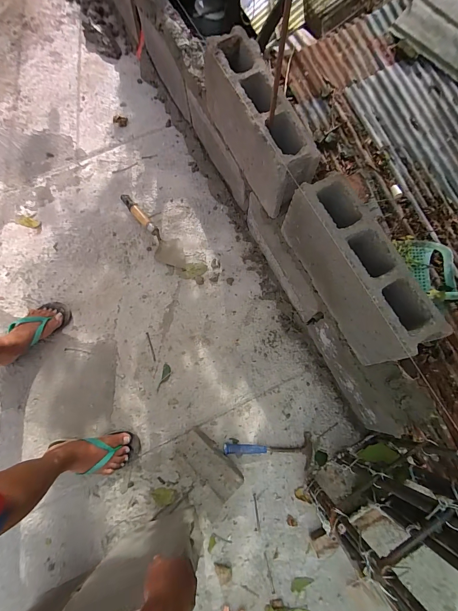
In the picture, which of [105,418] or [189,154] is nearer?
[105,418]

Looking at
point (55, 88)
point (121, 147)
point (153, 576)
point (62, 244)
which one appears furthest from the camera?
point (55, 88)

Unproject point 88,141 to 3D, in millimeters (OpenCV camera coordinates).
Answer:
(-558, -654, 1201)

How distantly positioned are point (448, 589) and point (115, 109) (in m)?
2.01

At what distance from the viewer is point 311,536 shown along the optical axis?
0.80 metres

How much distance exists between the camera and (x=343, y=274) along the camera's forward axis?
58.2cm

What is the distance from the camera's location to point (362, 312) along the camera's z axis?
582mm

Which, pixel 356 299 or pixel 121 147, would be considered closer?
pixel 356 299

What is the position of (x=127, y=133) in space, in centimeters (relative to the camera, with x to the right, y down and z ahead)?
(-40.5, -69.1, 120.3)

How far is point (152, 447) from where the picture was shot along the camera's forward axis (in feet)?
2.89

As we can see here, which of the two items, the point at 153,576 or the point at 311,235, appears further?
the point at 311,235

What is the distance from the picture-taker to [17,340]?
89.2 centimetres

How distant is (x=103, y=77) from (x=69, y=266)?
86.3 centimetres

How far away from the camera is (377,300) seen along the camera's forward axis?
0.52 metres

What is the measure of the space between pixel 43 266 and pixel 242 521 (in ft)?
3.45

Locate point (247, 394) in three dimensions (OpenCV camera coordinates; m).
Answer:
(0.060, 0.284, 0.915)

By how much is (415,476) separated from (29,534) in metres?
1.10

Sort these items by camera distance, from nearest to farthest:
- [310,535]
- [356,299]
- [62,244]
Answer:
[356,299] → [310,535] → [62,244]

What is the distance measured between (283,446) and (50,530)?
711 mm

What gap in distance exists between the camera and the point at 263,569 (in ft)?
2.64

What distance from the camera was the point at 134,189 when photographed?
43.70 inches

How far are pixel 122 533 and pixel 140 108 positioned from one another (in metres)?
1.52

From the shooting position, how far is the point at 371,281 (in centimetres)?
53.1
